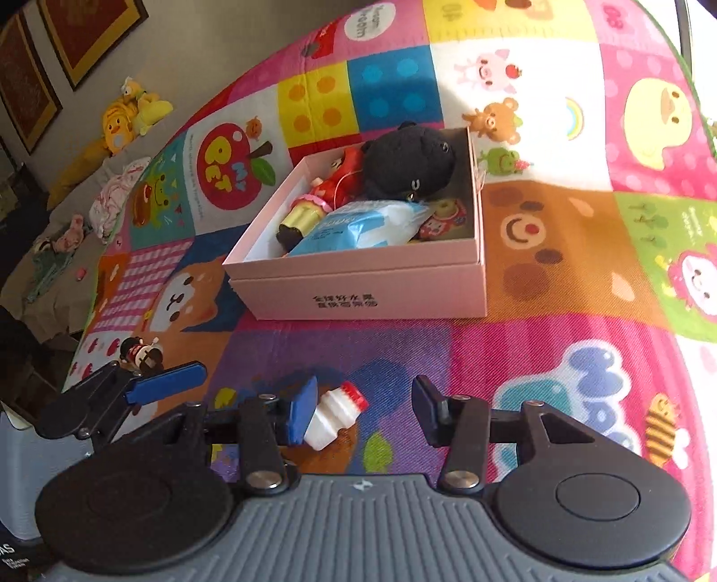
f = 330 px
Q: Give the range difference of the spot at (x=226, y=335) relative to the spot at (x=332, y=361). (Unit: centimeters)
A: 5.8 centimetres
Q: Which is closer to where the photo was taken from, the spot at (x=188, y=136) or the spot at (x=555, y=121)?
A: The spot at (x=555, y=121)
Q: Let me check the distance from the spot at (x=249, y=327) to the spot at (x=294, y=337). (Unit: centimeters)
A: 5.6 centimetres
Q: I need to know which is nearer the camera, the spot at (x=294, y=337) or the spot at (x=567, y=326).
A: The spot at (x=567, y=326)
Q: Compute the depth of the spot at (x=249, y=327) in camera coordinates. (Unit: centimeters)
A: 30.1 centimetres
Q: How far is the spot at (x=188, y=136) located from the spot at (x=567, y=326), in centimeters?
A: 57.1 centimetres
